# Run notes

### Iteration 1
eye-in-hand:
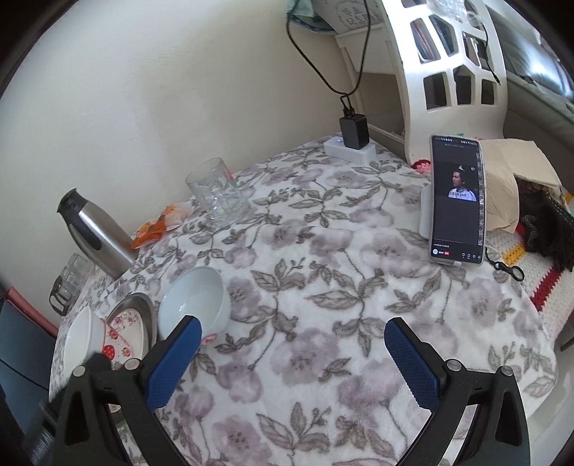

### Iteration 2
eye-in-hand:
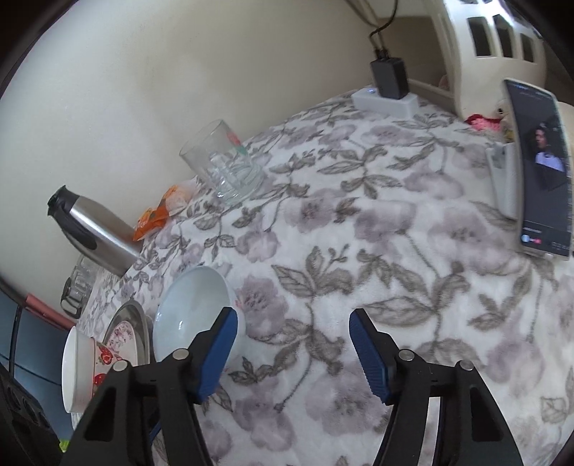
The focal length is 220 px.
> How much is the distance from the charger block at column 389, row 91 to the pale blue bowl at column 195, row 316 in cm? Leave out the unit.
40.0
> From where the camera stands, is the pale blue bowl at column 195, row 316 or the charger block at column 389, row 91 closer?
pale blue bowl
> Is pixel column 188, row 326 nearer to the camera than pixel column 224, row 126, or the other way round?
pixel column 188, row 326
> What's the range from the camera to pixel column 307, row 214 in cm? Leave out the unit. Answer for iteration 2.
23.9
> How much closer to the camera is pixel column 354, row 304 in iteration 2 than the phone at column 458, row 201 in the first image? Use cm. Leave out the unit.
3.0
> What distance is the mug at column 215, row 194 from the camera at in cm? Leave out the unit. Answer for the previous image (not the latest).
35.9
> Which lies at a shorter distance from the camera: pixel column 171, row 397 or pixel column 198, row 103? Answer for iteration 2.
pixel column 171, row 397
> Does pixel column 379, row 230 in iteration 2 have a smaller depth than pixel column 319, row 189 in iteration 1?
yes
